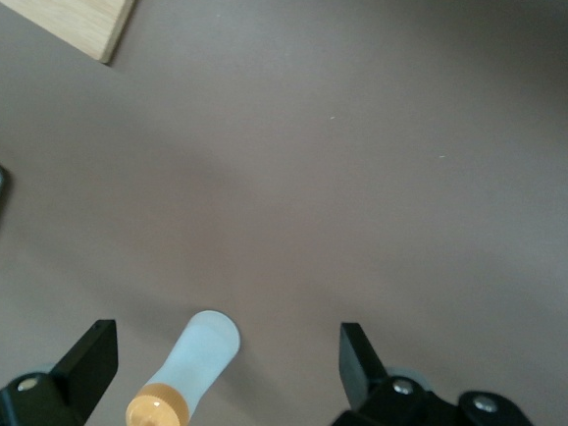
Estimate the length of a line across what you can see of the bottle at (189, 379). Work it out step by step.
Physical span ≈ 5.0 cm
Endpoints: (164, 361), (205, 391)
Apparent span = √((205 - 164)² + (391 - 361)²) = 51 px
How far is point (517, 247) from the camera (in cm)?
37.2
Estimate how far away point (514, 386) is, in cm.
38.7
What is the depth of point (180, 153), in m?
0.462
